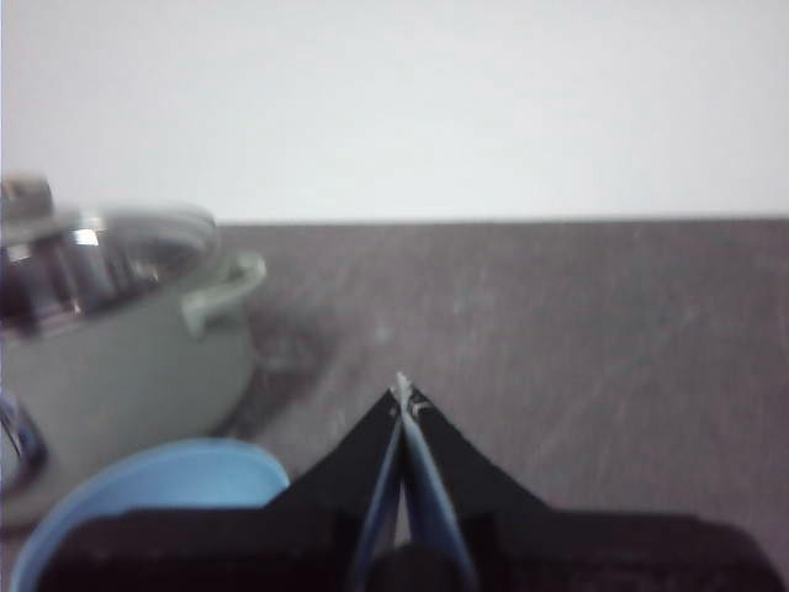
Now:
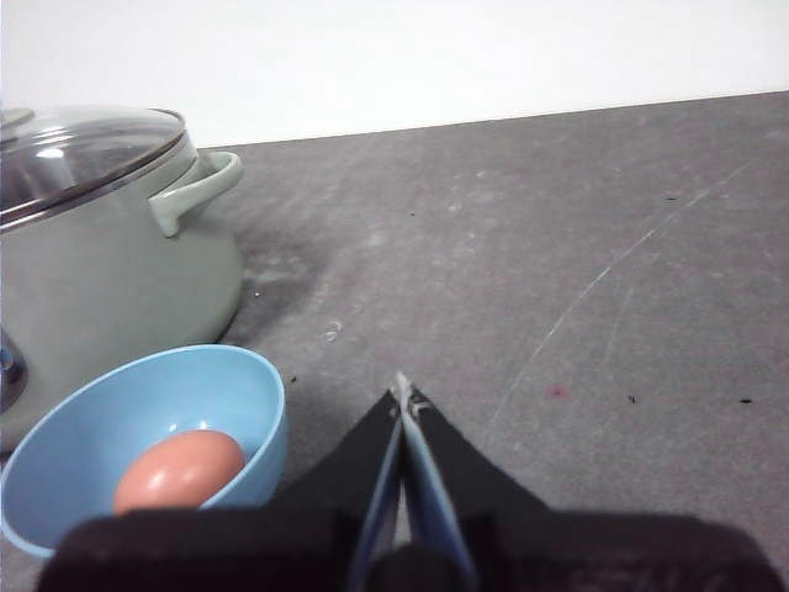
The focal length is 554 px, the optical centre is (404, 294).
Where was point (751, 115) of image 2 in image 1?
[741, 236]
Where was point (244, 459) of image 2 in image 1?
hidden
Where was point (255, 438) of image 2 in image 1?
hidden
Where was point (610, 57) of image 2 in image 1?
[610, 173]
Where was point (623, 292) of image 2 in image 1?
[616, 409]
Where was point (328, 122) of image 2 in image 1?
[342, 210]
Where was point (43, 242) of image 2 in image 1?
[80, 337]
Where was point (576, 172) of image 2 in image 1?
[575, 280]
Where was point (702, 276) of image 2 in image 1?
[691, 399]
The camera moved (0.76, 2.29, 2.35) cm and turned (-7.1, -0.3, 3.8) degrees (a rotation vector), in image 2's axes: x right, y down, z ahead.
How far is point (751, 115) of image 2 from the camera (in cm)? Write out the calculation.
Same point in image 1: (741, 236)
Lens distortion: small
Without the rotation = (741, 236) rotated by (7.1, 0.3, -3.8) degrees = (746, 142)
Parallax in y = 142 - 115 = 27 px
Pixels from centre = 142 - 294 = -152 px
Depth = (focal length * move down - pixels from centre * move ahead) / parallax = (554 * 2.29 - (-152) * 2.35) / 27 = (1268.66 - (-357.2)) / 27 = 1625.86 / 27 = 60.2 cm
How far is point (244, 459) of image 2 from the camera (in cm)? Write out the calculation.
Same point in image 1: hidden, so can't triangulate
Depth ≈ 27.1 cm
